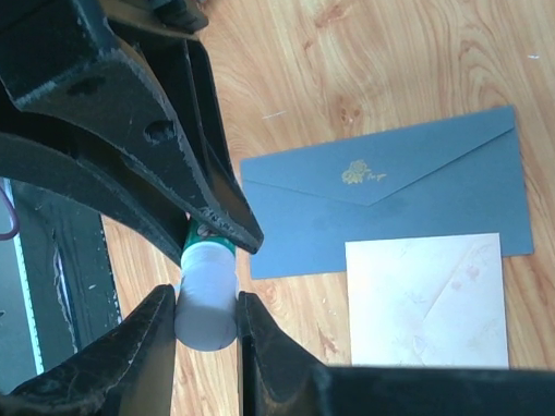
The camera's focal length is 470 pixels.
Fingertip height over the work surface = 0.263 metres
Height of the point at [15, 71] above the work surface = 0.339 metres
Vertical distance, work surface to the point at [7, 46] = 0.341 metres
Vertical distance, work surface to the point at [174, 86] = 0.271 metres
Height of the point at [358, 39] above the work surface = 0.000 metres
